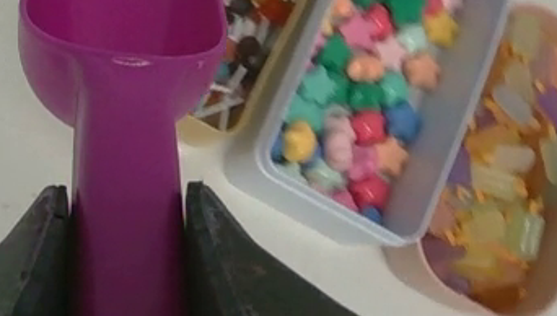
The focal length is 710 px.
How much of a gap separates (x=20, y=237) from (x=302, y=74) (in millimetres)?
281

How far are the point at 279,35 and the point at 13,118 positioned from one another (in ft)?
0.533

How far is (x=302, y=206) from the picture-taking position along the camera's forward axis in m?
0.394

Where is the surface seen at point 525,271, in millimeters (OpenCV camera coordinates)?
(142, 66, 460)

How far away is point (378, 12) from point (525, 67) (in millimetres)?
97

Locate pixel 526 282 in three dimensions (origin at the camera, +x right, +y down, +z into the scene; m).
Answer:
(0.142, 0.073, 0.457)

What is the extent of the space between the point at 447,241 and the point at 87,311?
33.7cm

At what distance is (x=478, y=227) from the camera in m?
0.445

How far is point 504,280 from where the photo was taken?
0.451m

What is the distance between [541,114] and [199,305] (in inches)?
16.15

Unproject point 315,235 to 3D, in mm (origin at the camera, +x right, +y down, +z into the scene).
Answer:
(19, 45, 435)

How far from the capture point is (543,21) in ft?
1.557

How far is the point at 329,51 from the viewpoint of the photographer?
434 millimetres

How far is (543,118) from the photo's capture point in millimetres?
475

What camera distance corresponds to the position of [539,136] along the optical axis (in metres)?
0.473

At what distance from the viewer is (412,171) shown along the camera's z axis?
43.2 cm

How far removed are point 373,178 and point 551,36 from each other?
0.151 meters

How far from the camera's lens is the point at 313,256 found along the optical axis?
0.433 meters
